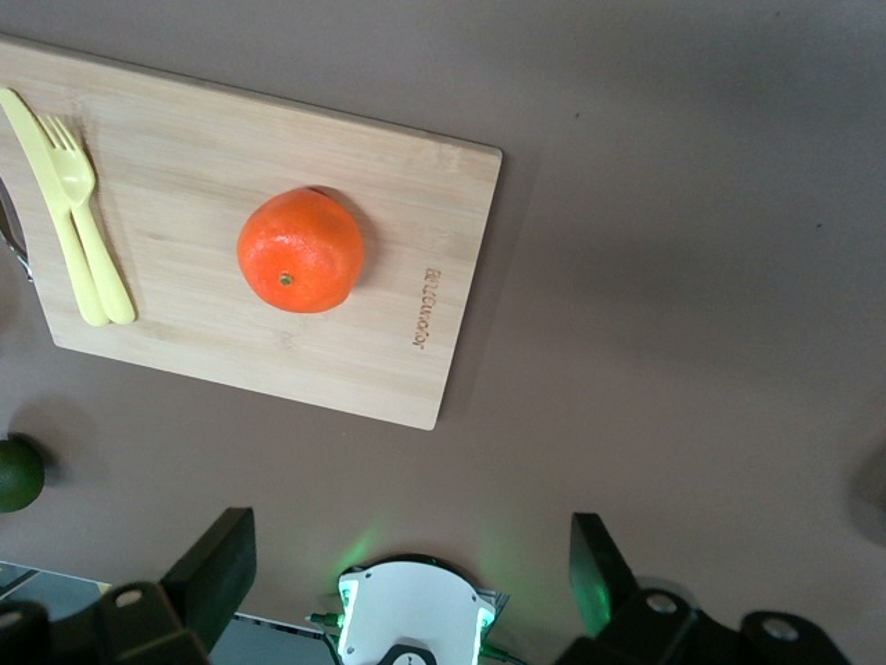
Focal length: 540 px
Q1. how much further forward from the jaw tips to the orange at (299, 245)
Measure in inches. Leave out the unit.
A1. 5.9

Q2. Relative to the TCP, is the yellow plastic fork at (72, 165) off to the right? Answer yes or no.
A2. No

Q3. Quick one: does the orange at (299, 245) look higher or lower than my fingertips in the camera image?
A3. Higher

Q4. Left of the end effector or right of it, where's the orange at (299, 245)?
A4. left

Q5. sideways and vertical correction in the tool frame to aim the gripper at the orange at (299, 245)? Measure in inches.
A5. left: 2.9 and up: 4.0

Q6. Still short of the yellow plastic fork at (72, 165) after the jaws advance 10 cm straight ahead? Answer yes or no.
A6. Yes

